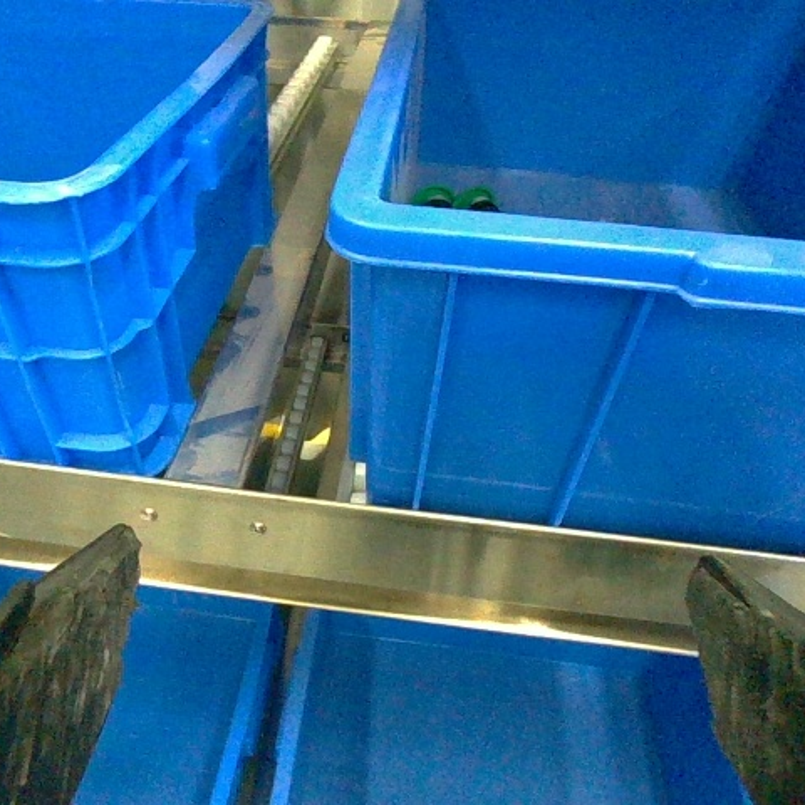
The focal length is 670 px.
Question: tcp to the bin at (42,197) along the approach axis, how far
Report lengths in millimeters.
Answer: 168 millimeters

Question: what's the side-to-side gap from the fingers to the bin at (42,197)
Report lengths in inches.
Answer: left 4.7 inches

